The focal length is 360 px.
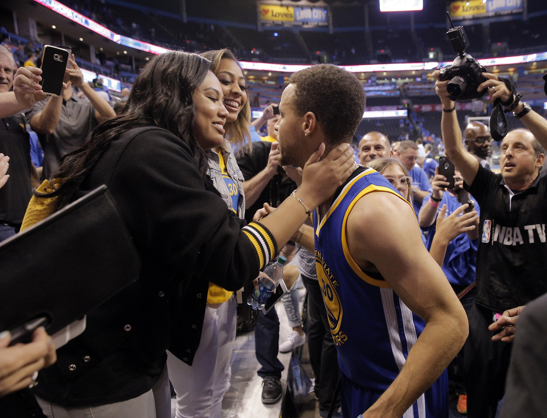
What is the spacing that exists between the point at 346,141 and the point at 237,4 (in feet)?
107

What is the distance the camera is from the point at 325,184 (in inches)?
47.3

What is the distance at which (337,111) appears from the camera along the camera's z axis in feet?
4.68

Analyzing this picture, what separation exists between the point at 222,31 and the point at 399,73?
53.2 feet

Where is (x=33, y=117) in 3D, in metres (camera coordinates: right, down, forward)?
(-1.76, -0.68, 2.62)

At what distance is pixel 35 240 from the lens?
2.22ft

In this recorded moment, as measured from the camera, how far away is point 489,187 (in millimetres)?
2430

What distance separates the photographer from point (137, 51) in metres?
25.4

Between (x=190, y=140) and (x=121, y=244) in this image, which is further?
(x=190, y=140)

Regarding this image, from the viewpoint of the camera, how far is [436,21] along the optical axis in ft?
99.5

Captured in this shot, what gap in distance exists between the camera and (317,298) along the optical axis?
2797mm

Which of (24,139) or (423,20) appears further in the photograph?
(423,20)

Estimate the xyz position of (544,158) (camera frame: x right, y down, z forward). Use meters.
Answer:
(1.81, -0.34, 2.38)

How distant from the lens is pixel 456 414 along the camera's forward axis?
2.79 metres

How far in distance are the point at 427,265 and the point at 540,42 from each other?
36950mm

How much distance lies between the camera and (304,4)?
102 ft

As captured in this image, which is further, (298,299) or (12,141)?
(298,299)

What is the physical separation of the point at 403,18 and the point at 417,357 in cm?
3684

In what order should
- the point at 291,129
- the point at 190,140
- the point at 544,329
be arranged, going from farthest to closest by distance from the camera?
the point at 291,129 → the point at 190,140 → the point at 544,329

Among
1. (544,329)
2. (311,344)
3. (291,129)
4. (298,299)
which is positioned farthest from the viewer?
(298,299)

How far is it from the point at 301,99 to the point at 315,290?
5.76ft

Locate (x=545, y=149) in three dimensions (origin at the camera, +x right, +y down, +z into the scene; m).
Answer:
(1.74, -0.38, 2.29)

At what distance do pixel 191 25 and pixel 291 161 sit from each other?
31.3 metres
